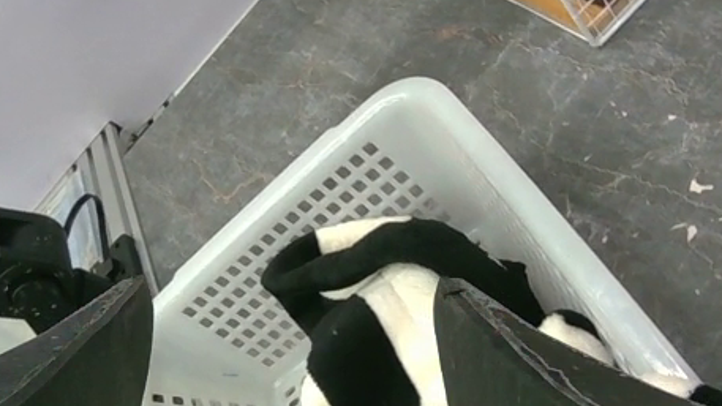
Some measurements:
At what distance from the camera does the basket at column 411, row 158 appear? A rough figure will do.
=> 388 mm.
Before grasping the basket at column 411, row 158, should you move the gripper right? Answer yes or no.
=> Yes.
